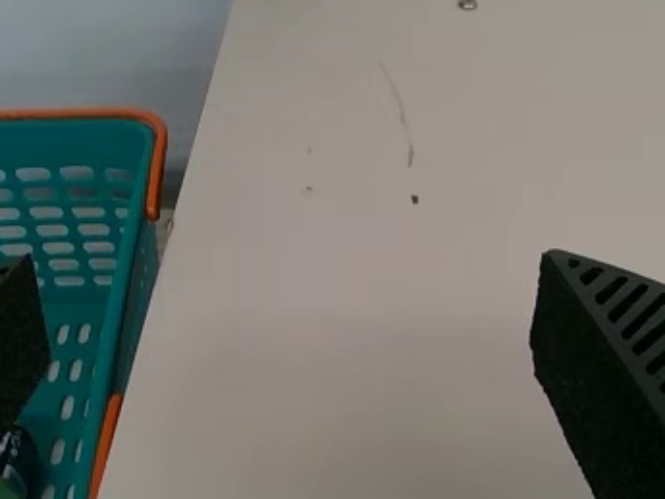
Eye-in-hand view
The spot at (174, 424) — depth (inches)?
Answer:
12.6 inches
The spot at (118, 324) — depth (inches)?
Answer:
14.9 inches
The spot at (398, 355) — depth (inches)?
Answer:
13.5 inches
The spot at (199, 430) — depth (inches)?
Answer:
12.5 inches
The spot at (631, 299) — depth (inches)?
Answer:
4.1 inches
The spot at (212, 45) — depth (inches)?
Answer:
25.4 inches
